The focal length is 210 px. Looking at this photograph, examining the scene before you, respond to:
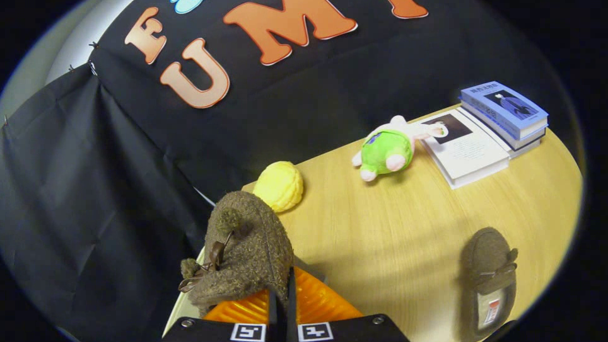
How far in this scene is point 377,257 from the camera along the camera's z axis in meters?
0.328

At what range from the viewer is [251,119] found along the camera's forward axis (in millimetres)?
778

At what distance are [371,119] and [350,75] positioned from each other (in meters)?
0.196

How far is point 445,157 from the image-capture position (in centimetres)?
37.5

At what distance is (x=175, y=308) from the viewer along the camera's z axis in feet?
0.720

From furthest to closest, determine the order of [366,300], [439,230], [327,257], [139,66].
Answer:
[139,66] → [327,257] → [439,230] → [366,300]

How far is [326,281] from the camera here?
33.6cm

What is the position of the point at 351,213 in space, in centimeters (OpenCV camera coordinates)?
(11.0, 10.8, 45.4)

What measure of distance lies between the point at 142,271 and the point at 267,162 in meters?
0.803

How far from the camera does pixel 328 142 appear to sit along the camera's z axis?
31.48 inches

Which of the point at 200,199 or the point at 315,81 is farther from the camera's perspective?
the point at 200,199

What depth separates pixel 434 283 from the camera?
0.228m

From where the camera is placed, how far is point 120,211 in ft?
1.998

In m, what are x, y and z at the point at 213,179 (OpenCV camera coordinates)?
(-0.464, 0.045, 0.993)

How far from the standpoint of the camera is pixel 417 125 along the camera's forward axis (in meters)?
0.404

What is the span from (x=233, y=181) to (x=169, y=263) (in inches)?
22.56

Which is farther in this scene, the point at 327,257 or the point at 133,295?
the point at 133,295

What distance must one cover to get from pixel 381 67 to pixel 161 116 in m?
0.967

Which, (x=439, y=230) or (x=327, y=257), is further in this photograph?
(x=327, y=257)

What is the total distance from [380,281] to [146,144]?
3.614ft

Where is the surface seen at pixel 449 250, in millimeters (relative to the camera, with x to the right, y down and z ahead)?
(249, 144, 257)

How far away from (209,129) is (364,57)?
70.3cm

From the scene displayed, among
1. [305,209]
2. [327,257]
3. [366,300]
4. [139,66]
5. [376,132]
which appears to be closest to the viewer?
[366,300]
